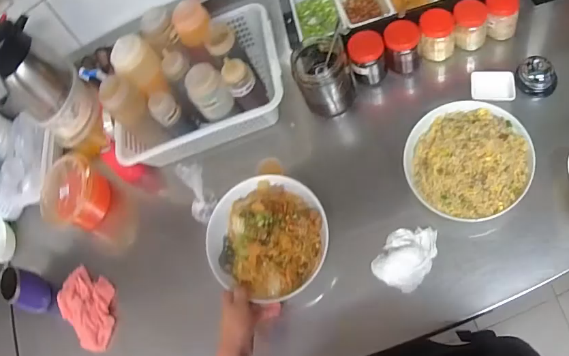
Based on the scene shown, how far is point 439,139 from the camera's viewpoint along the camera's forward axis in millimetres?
612

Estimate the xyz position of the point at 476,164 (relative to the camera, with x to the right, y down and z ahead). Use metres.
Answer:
(0.276, -0.016, 0.564)

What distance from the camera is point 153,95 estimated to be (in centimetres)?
71.8

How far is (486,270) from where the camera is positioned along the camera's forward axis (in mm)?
574

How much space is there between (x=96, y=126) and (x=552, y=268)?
920 mm

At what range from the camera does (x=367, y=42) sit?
2.309 feet

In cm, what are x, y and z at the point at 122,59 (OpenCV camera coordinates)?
(-29.6, -18.8, 68.1)

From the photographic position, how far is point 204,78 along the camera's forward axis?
67.8 cm

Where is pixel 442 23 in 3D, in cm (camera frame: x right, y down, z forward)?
(27.5, -27.8, 67.5)

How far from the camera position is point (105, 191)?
885mm

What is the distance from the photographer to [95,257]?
2.898 ft

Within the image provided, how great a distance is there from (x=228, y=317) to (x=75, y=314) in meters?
0.403

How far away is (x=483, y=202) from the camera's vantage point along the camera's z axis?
55.8 centimetres

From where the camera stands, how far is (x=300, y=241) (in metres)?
0.637
